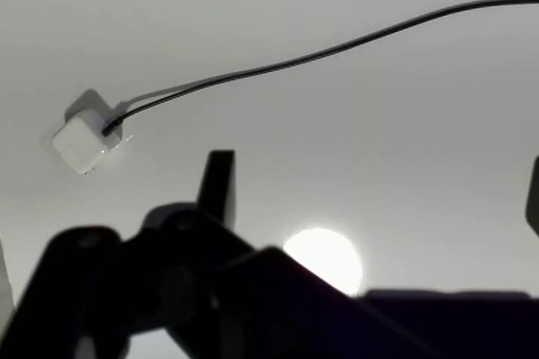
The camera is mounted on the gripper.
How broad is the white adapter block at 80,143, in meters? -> 0.052 m
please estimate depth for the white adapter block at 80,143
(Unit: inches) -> 19.0 in
